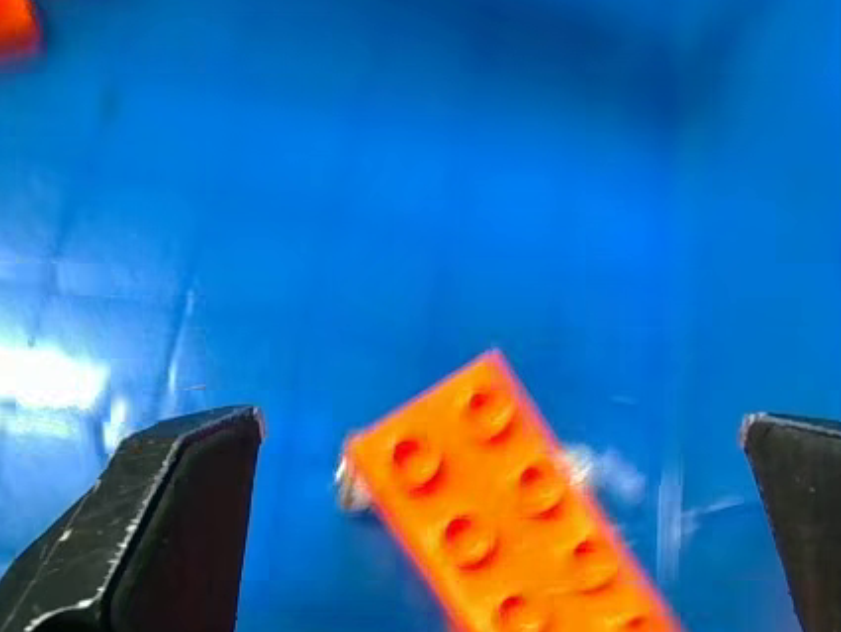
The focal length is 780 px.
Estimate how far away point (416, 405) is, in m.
0.133
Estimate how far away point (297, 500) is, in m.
0.144
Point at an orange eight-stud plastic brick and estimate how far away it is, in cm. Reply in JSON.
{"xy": [535, 579], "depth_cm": 12.8}
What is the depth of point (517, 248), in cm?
17.4
